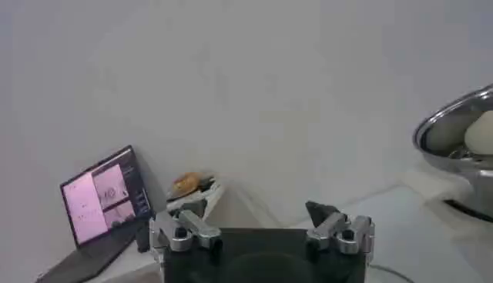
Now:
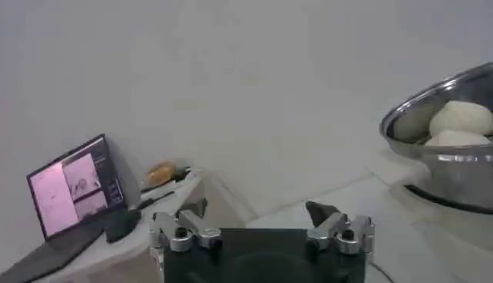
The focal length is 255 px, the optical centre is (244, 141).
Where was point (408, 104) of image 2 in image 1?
[442, 114]
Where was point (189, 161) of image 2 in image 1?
[214, 171]
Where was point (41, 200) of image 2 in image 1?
[73, 208]
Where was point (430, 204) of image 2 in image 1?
[473, 219]
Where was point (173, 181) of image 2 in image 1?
[198, 191]
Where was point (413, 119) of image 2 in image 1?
[447, 130]
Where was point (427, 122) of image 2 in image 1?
[462, 133]
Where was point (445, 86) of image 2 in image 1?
[481, 95]
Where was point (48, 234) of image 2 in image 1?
[80, 242]
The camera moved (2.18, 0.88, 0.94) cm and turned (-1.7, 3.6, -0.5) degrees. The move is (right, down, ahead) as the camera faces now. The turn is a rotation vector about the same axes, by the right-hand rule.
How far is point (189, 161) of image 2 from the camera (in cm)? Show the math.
Same point in image 1: (214, 171)
Lens distortion: small
With the camera's turn undone = (214, 171) rotated by (1.7, -3.6, 0.5) degrees = (197, 163)
Parallax in x = 197 − 189 = 8 px, too small to triangulate
Depth by eye ≈ 79.0 cm
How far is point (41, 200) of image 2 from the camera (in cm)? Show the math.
Same point in image 1: (73, 208)
Lens distortion: small
With the camera's turn undone = (73, 208) rotated by (1.7, -3.6, 0.5) degrees = (50, 201)
Parallax in x = 50 − 41 = 9 px, too small to triangulate
Depth by eye ≈ 87.4 cm
